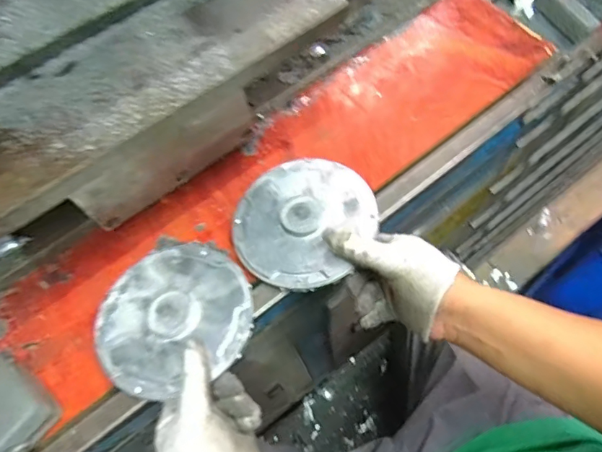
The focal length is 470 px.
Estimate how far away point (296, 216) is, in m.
0.448
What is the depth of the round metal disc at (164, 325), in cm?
42.0
